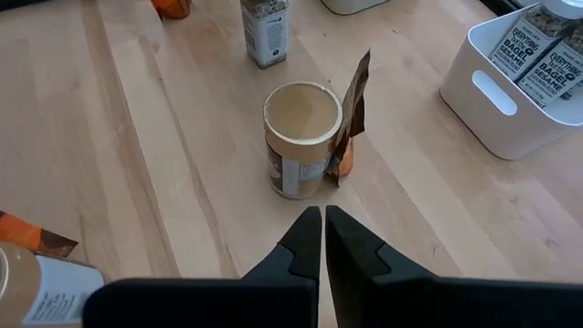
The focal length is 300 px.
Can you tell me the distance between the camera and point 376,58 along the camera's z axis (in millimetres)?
395

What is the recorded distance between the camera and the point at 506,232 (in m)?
0.293

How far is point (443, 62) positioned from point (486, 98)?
11.5cm

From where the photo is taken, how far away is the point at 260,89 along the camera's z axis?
14.31 inches

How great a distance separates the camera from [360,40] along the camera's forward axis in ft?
1.344

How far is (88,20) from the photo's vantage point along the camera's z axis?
40.9 centimetres

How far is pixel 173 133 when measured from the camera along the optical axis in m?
0.331

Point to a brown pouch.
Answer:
(352, 96)

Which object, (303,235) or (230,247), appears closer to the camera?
(303,235)

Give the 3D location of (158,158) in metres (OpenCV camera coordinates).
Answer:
(-0.144, -0.008, 0.316)

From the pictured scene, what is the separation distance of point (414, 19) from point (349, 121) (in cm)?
31.5

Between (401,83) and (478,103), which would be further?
(401,83)

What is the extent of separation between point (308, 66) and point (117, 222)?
282mm

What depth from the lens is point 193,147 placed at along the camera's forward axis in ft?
1.061

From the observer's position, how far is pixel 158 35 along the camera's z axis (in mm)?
400

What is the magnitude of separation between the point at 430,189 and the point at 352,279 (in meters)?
0.278

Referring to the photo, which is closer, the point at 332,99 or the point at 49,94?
the point at 332,99

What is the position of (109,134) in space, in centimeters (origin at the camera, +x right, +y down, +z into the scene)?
(-20.5, -3.5, 32.7)

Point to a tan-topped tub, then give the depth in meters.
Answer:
(301, 137), 0.208 meters
